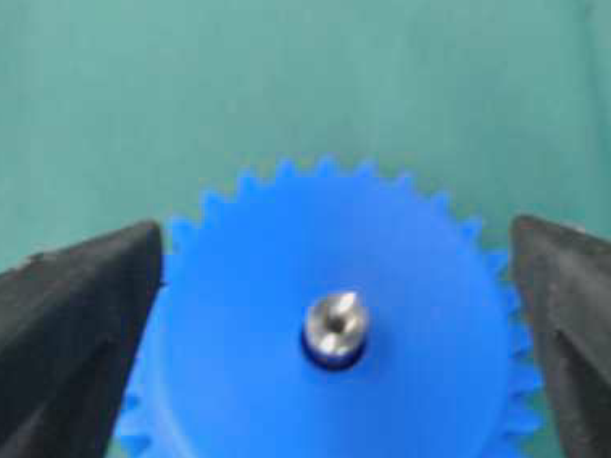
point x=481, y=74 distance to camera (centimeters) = 26.4
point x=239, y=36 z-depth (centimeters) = 26.5
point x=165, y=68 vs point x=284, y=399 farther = point x=165, y=68
